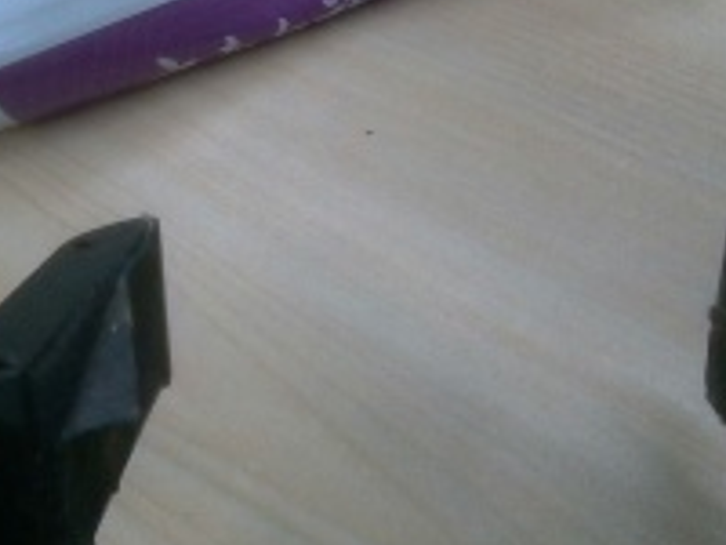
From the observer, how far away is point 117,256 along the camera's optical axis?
8.6 centimetres

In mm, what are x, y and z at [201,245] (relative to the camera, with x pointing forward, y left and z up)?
(156, 32, 6)

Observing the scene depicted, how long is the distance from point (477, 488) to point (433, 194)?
0.180 ft

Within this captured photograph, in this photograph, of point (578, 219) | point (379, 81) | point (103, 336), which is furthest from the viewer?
point (379, 81)

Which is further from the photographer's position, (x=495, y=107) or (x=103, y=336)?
(x=495, y=107)

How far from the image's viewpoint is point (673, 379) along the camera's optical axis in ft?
0.428

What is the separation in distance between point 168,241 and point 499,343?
0.068 metres

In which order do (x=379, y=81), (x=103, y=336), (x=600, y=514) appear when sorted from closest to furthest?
(x=103, y=336) → (x=600, y=514) → (x=379, y=81)

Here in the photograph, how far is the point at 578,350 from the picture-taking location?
0.135 metres

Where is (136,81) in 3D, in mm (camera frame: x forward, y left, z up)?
(167, 49, 41)

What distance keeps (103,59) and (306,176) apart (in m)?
0.048

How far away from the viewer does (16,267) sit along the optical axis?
0.161m

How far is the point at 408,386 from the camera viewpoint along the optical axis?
138mm

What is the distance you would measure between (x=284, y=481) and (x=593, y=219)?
7.2 centimetres

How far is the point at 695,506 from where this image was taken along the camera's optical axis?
0.401ft

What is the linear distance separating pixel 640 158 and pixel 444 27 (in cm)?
5.2

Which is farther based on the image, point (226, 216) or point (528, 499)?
point (226, 216)

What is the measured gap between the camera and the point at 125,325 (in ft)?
0.273

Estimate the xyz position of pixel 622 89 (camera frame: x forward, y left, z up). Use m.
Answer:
(0.155, -0.052, 0.037)

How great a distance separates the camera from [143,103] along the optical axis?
174 millimetres

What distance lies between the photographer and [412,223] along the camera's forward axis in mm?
151

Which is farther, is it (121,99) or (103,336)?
(121,99)

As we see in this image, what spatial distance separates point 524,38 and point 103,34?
0.087 meters
